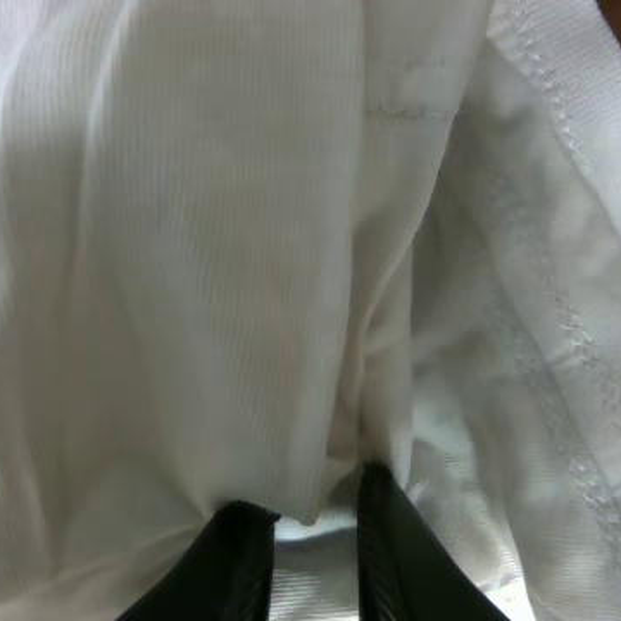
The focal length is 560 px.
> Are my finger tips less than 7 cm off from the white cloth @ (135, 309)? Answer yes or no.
Yes.
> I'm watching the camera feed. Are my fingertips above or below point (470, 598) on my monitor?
Above.
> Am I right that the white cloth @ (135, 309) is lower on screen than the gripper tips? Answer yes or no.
No.
